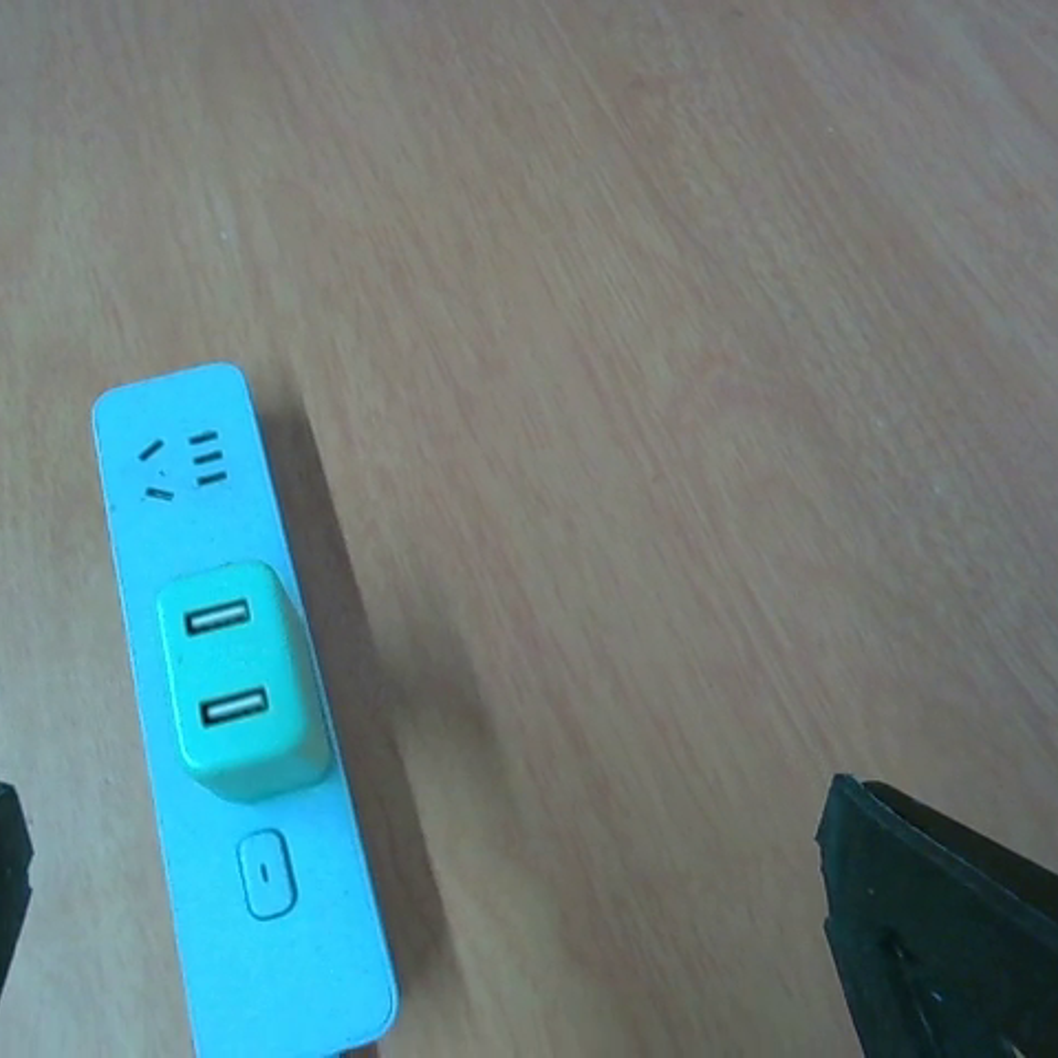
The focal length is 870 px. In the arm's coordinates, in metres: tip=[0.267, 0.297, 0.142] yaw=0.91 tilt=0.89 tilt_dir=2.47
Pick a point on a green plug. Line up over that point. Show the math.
Green plug: at (241, 684)
Going straight down, the gripper lands at: (411, 885)
Gap right in the image ≈ -0.032 m
Gap up in the image ≈ 0.032 m
Image right, in the arm's axes = (cos(yaw), sin(yaw)) = (cos(0.91), sin(0.91)) = (0.614, 0.790)
Image up, in the arm's axes = (-sin(yaw), cos(yaw)) = (-0.790, 0.614)
Move = gap right * image right + gap up * image up = -0.032 * (0.614, 0.790) + 0.032 * (-0.790, 0.614) = (-0.045, -0.006) m
Target = tip + move = (0.267, 0.297) + (-0.045, -0.006) = (0.222, 0.291) m
Distance to move = sqrt((-0.045)^2 + (-0.006)^2) = 0.045 m
Lined up before moving (within 0.02 m)? 0.045 >= 0.02, so no
